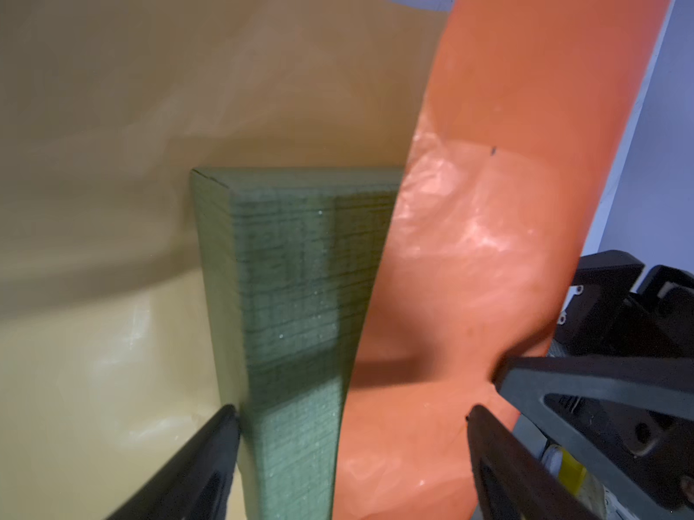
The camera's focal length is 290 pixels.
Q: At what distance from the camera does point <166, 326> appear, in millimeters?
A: 137 millimeters or so.
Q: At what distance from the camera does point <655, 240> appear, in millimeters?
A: 489 millimeters or so.
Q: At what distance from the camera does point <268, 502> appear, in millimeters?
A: 102 millimeters or so.
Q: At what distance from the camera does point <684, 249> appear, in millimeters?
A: 464 millimeters or so.
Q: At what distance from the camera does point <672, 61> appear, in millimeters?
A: 413 millimeters or so.
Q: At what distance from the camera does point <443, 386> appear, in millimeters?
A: 108 millimeters or so.
